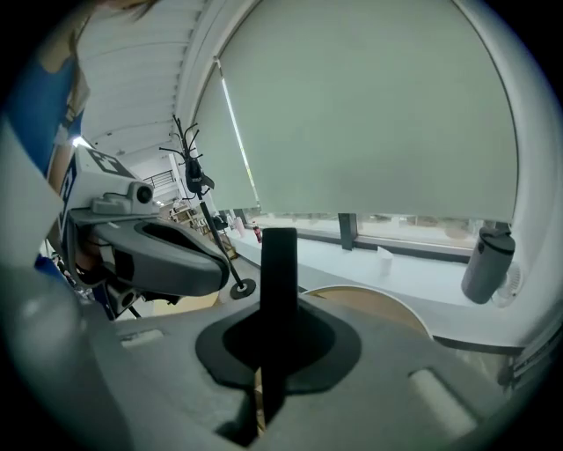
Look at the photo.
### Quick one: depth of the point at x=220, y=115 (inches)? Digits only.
49.3

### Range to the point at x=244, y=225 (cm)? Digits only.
218.4

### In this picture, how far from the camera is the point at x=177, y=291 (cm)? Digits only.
7.1

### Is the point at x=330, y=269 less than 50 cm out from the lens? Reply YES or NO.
NO

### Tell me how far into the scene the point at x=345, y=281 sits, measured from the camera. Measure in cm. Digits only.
67.3

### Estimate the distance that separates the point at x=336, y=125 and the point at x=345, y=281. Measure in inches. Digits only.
33.2

